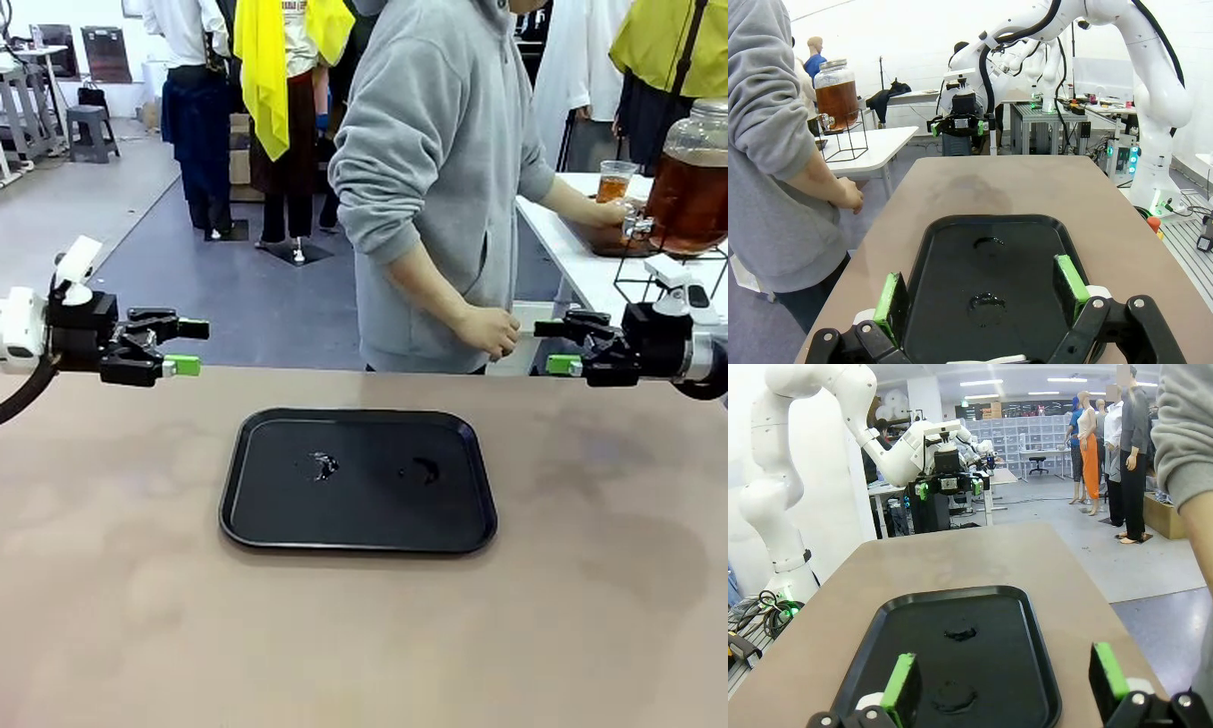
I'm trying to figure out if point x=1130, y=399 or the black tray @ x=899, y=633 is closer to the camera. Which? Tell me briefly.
Closer: the black tray @ x=899, y=633
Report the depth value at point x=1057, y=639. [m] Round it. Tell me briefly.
0.4 metres or so.
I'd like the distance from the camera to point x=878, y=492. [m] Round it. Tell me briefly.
Looks like 2.8 metres.
